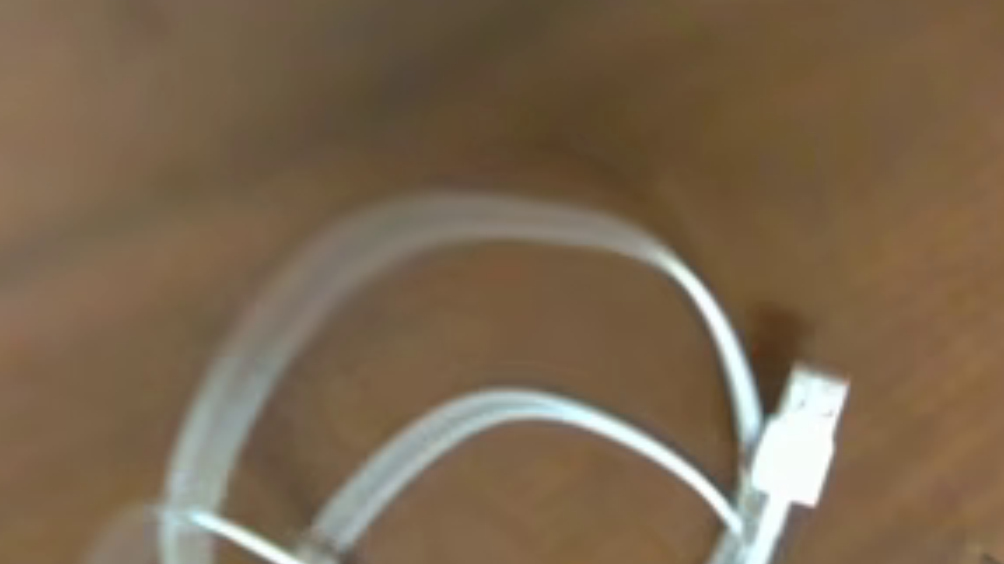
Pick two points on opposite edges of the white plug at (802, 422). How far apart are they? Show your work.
Actual size ≈ 2.8 cm
Edge pixels: (779, 494), (820, 371)
Apparent size = √((820 − 779)² + (494 − 371)²) = 130 px
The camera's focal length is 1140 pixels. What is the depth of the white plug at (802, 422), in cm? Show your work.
Distance = focal length × actual size / apparent size = 1140 × 2.8 / 130 = 24.6 cm
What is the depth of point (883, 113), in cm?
26.8
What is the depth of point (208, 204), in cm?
27.3
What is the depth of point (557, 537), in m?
0.25
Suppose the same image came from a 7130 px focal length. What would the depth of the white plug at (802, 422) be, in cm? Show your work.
Distance = focal length × actual size / apparent size = 7130 × 2.8 / 130 = 153.6 cm
